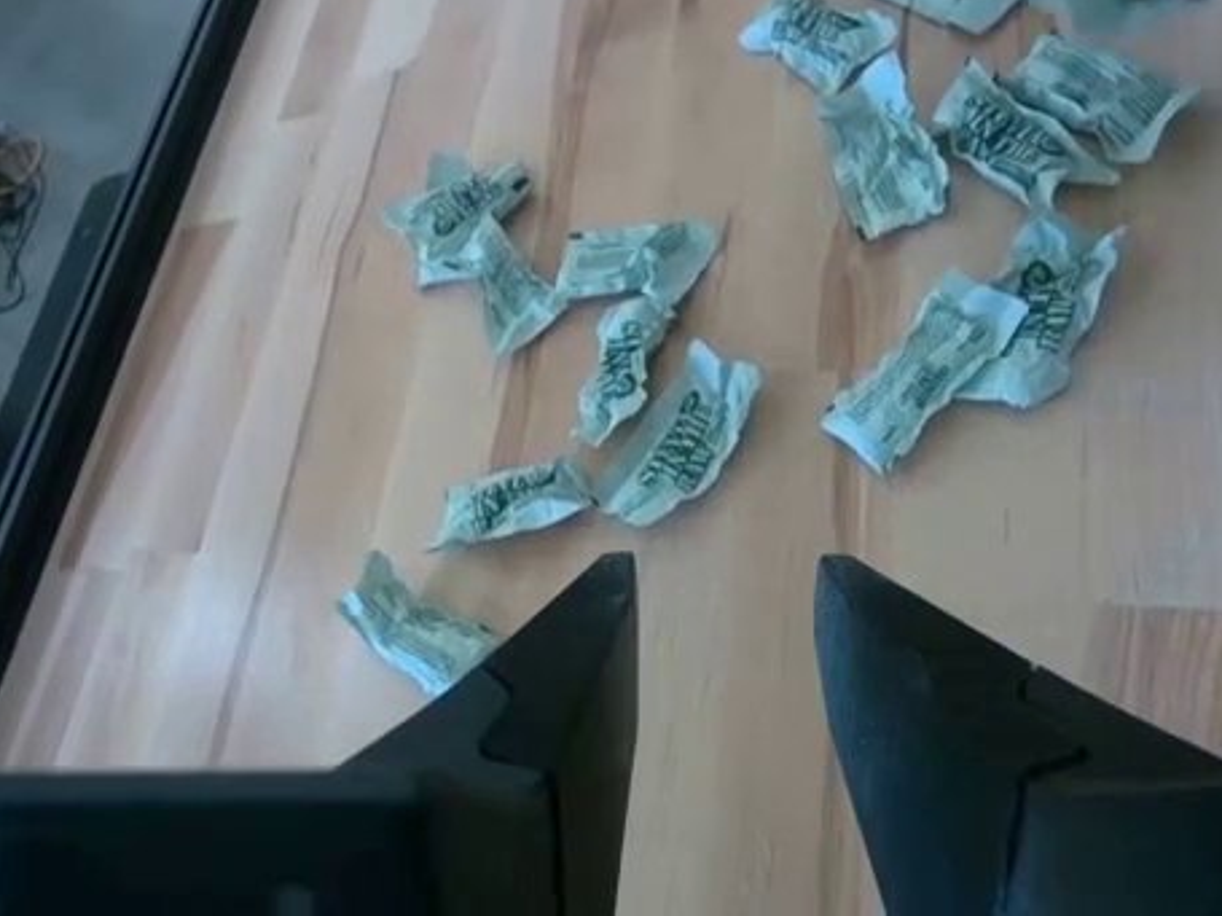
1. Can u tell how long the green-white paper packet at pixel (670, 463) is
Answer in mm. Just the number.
57
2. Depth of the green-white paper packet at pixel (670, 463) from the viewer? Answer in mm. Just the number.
252
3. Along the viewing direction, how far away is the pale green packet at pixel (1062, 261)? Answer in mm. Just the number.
223
